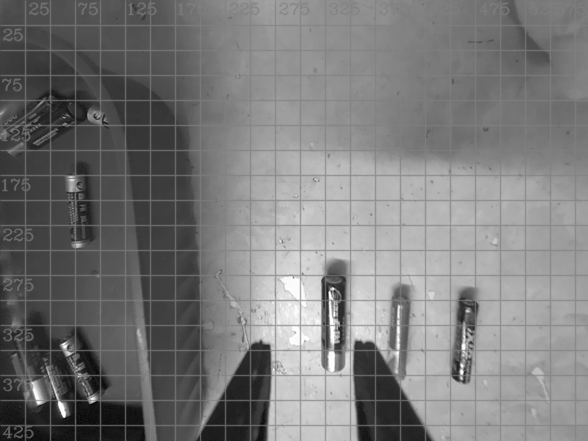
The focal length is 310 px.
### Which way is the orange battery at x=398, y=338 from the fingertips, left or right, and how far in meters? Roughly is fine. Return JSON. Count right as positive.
{"right_m": 0.05}

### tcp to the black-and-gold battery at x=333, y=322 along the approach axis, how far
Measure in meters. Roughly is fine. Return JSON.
{"value_m": 0.06}

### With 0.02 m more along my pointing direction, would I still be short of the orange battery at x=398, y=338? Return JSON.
{"value": true}

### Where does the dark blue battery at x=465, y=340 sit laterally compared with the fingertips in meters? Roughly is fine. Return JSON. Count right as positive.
{"right_m": 0.08}

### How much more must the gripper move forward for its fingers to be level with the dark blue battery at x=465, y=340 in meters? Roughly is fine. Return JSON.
{"value_m": 0.05}

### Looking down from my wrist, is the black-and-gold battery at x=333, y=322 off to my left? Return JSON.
{"value": false}

